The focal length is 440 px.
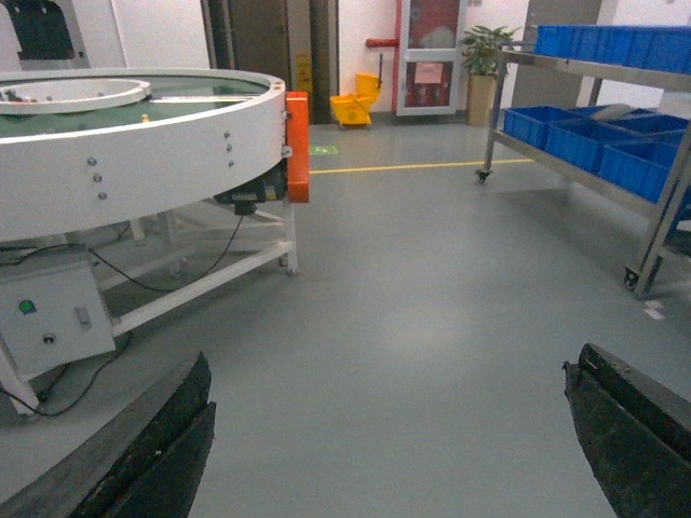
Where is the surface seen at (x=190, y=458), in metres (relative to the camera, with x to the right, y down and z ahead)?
(-0.045, 0.051, 0.118)

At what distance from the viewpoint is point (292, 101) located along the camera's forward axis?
5.458 feet

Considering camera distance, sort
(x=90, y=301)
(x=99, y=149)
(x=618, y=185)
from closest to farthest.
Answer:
(x=99, y=149), (x=90, y=301), (x=618, y=185)

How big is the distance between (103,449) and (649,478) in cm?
9.4

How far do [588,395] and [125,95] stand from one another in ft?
6.021

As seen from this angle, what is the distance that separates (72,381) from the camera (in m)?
1.478

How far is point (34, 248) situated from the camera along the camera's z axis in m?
1.312

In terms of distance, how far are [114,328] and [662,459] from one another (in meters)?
1.627

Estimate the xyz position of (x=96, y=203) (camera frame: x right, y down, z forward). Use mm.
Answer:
(-648, -167, 1087)

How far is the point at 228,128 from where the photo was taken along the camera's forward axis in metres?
1.301

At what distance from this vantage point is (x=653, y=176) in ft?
6.118

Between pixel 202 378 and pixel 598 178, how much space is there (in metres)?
2.439

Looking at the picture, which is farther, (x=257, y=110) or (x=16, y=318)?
(x=257, y=110)

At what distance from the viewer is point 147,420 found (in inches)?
2.97

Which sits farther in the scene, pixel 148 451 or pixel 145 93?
pixel 145 93

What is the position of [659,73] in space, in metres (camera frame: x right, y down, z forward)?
(1.220, -0.791, 1.744)

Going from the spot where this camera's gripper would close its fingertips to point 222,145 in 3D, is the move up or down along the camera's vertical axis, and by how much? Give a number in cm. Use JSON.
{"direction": "up", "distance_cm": 39.4}

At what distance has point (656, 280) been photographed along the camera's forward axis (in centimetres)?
206.2

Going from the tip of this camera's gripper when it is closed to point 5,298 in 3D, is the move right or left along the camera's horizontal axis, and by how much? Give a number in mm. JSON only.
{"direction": "left", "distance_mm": 926}

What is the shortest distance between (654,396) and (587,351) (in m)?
0.027

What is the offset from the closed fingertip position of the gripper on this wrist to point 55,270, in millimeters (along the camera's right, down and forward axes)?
(-826, -21, 1082)

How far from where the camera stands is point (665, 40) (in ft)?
5.738

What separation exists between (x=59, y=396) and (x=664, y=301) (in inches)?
94.27

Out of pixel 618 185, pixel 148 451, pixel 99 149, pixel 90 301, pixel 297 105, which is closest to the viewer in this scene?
pixel 148 451

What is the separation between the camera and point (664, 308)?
1.870 m

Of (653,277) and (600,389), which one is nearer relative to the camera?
(600,389)

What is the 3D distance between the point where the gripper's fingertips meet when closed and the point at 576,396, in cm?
5.1
